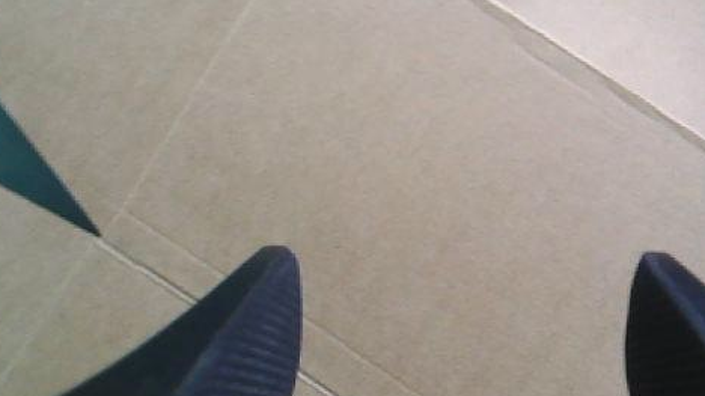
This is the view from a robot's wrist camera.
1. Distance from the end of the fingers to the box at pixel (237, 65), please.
23.1 cm.
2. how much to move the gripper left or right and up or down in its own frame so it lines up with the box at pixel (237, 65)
Left by 9.8 cm; down by 2.5 cm.
